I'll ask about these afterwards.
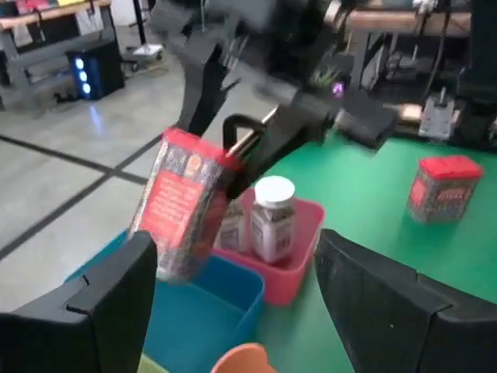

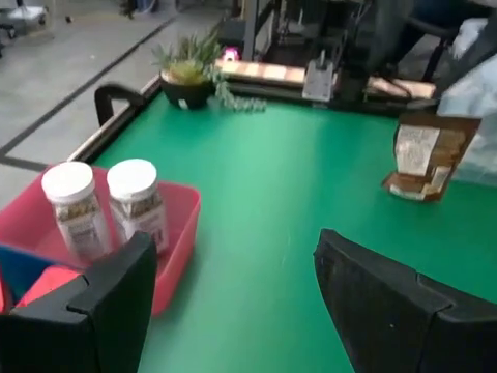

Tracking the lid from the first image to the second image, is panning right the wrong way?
yes
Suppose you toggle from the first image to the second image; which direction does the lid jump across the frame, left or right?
left
